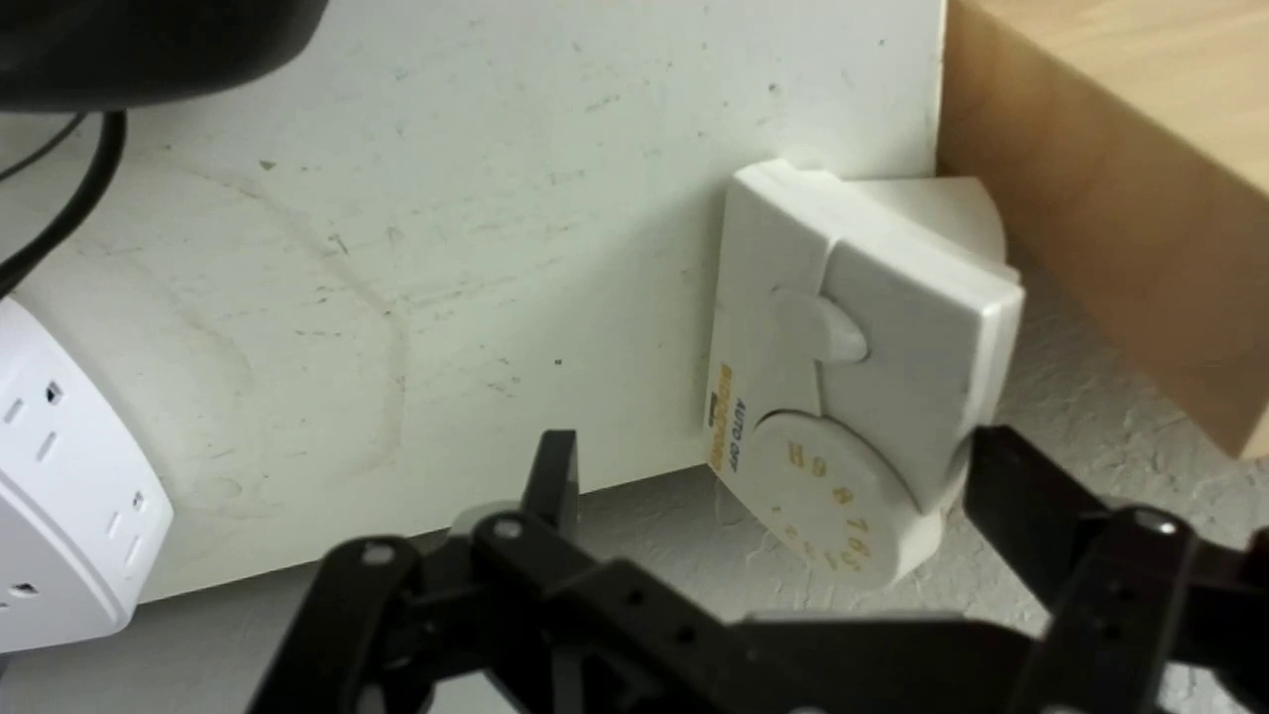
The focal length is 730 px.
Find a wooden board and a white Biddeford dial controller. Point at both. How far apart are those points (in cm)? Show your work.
Wooden board: pixel (381, 279), depth ≈ 19.0 cm
White Biddeford dial controller: pixel (869, 303), depth ≈ 15.6 cm
Offset across the image ≈ 11.7 cm
Depth offset = 19.0 - 15.6 = 3.4 cm
Total distance = √(offset across the image² + depth offset²) = √(11.7² + 3.4²) = 12.2 cm
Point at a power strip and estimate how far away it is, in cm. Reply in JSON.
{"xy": [85, 509], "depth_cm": 18.8}
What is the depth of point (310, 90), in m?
0.155
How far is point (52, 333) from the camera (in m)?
0.187
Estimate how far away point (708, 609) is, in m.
0.270
